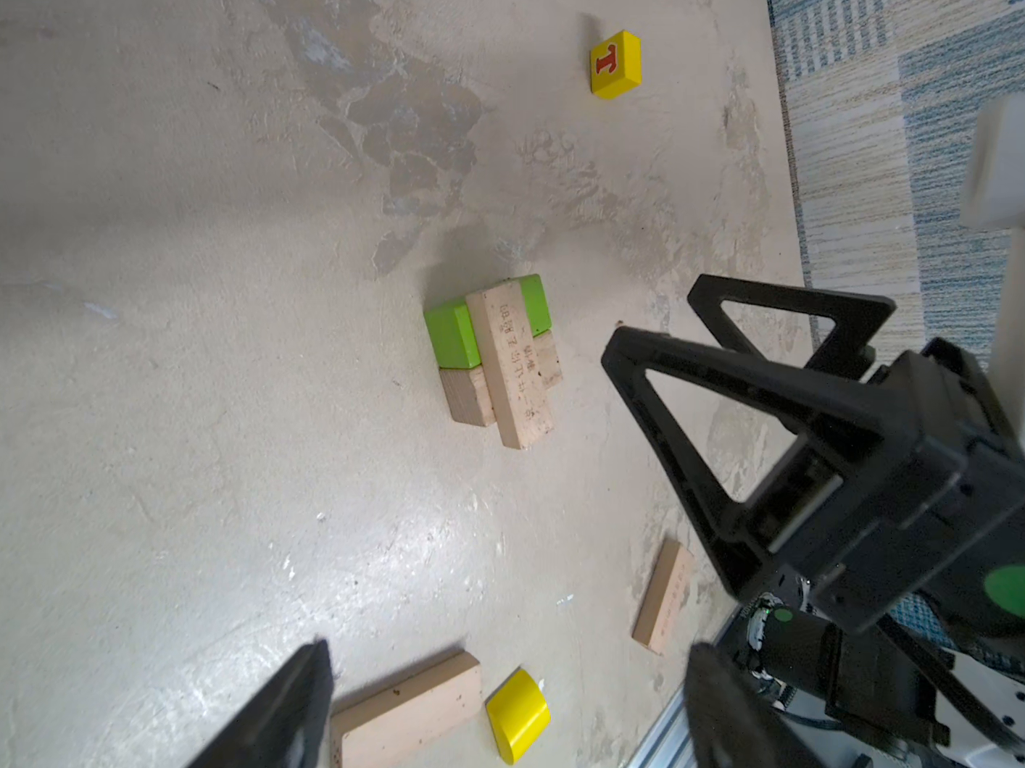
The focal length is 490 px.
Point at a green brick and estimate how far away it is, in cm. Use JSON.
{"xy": [446, 318], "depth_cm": 24.1}
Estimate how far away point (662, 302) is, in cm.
39.8
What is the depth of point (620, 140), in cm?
36.7
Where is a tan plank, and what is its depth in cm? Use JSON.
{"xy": [379, 732], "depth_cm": 22.1}
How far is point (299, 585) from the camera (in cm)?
21.4
